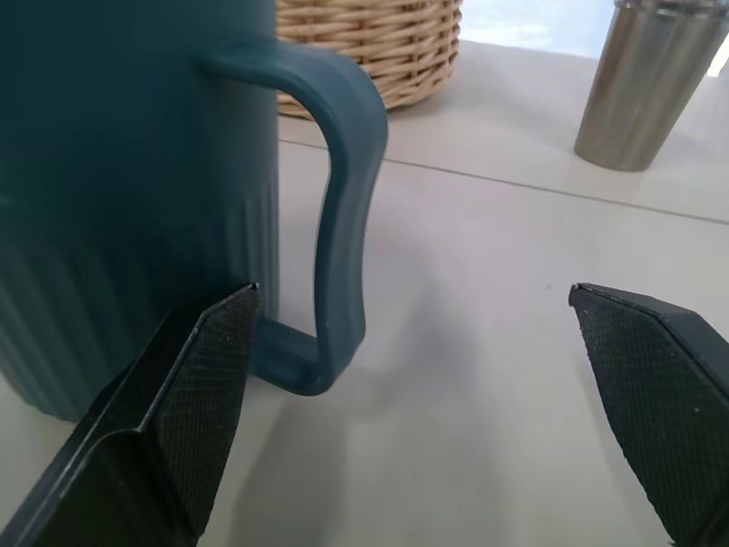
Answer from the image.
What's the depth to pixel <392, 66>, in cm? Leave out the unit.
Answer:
27.1
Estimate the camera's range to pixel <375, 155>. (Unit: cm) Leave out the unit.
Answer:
8.4
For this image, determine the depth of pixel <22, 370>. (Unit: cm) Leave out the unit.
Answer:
10.2
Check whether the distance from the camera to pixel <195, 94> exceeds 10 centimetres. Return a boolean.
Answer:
False
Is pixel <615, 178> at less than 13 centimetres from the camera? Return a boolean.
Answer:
False
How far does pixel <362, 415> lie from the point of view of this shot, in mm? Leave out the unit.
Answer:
121
